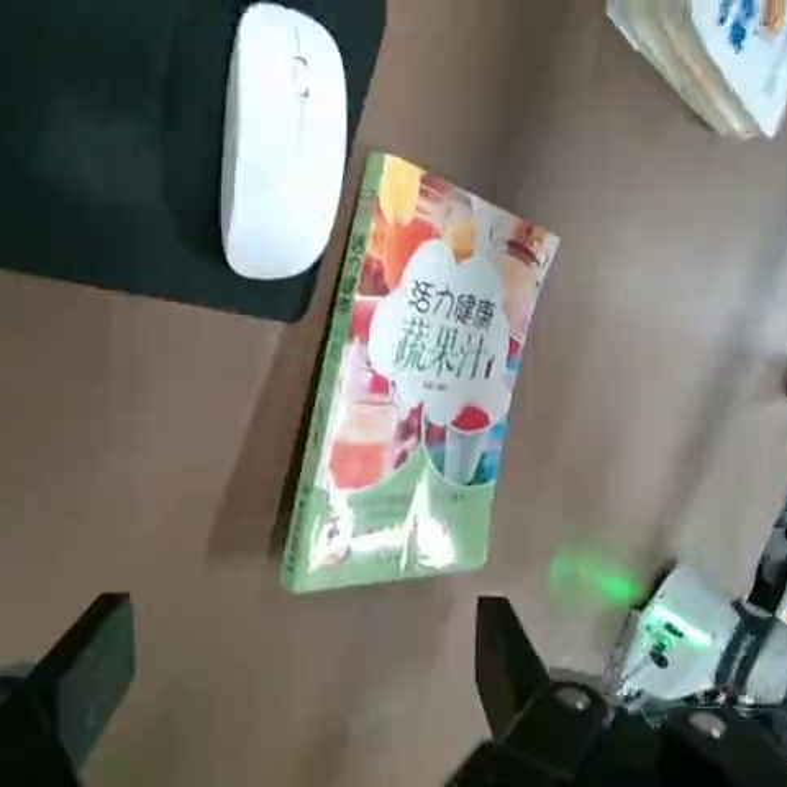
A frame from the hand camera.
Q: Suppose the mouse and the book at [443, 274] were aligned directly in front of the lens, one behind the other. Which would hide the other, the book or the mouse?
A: the mouse
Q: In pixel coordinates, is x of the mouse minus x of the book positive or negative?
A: negative
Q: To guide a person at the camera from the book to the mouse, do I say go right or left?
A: left
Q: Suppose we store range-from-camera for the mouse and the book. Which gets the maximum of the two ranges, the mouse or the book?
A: the book
